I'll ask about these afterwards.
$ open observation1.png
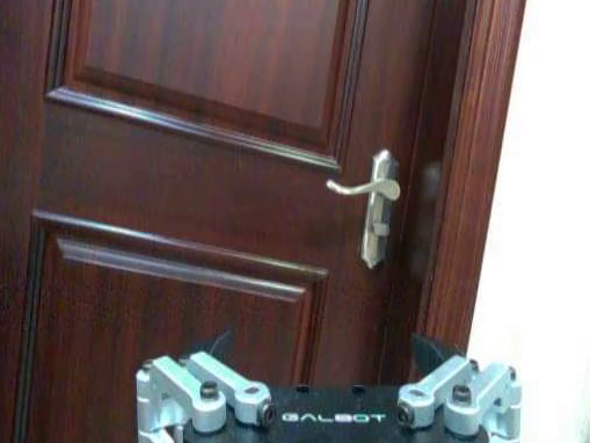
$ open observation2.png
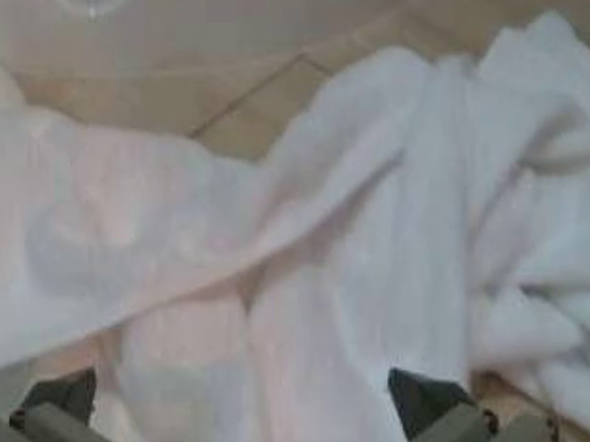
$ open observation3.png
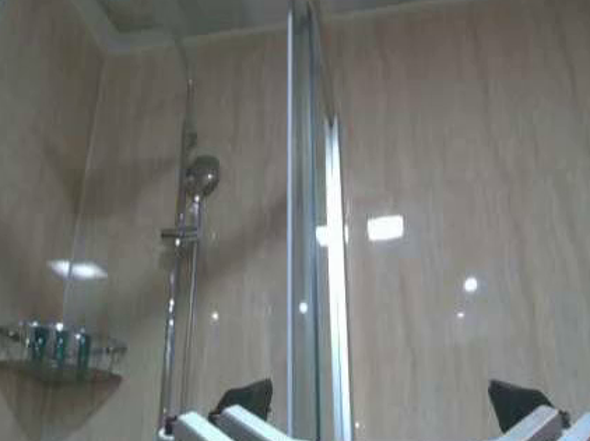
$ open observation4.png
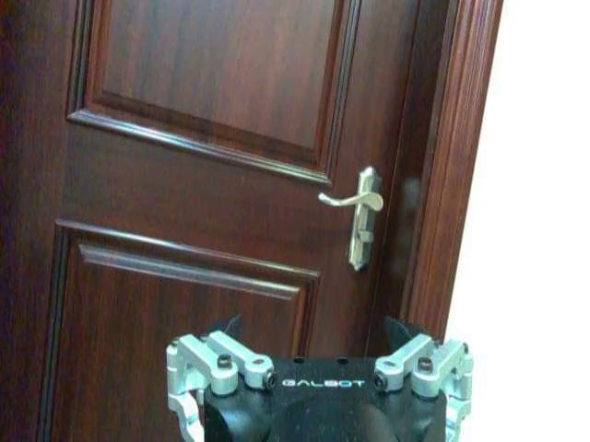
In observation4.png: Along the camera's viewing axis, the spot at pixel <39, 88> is 486 mm out.
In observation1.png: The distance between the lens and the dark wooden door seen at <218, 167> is 611 mm.
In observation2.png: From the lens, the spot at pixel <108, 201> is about 403 mm away.
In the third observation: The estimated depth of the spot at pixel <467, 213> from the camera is 1365 mm.
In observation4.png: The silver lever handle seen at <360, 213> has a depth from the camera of 589 mm.
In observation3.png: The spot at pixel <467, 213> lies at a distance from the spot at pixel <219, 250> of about 784 mm.
